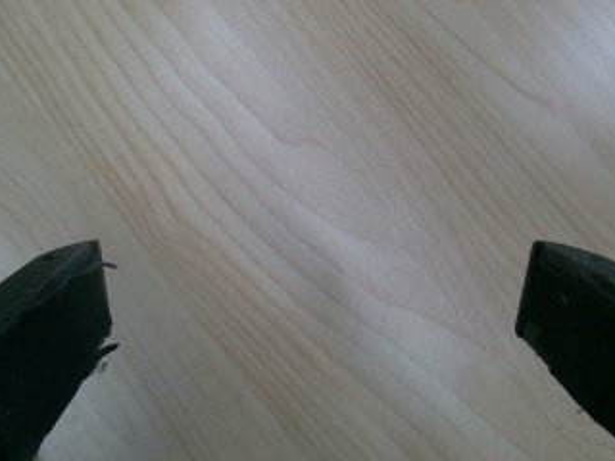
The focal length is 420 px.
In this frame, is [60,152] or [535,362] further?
[535,362]

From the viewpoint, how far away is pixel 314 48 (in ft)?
0.585

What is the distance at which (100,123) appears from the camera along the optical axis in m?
0.162

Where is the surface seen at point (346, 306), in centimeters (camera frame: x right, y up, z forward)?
(1.6, -3.1, 17.1)

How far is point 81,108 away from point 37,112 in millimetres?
17

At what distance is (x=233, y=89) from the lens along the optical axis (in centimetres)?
17.2

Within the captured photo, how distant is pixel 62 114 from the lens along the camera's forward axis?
0.526 ft

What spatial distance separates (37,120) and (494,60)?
0.196 metres

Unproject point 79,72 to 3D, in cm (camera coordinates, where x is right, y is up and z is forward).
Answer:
(-9.3, 6.5, 16.3)

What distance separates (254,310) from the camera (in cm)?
16.5

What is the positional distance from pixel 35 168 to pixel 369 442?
0.171m

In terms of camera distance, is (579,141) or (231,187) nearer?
(231,187)

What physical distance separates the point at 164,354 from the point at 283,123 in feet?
0.341

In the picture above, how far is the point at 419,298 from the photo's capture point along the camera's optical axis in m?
0.176

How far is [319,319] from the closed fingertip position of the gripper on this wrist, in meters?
0.063

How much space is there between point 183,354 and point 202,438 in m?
0.033

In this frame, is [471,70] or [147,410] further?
[471,70]

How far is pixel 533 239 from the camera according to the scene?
7.30 inches

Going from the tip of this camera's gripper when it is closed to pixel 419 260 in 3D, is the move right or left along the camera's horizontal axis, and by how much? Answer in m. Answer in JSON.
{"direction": "right", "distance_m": 0.046}

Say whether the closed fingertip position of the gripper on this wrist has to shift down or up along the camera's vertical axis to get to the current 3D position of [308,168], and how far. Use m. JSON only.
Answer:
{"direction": "up", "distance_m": 0.032}

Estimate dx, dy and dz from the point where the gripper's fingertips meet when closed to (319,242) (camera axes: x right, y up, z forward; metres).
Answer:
(0.004, 0.001, 0.059)

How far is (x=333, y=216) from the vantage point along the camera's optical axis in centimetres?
17.3

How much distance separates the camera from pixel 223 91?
0.561 ft

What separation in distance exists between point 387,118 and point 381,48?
0.031 m

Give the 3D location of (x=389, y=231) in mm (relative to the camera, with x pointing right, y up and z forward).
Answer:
(33, 0, 176)
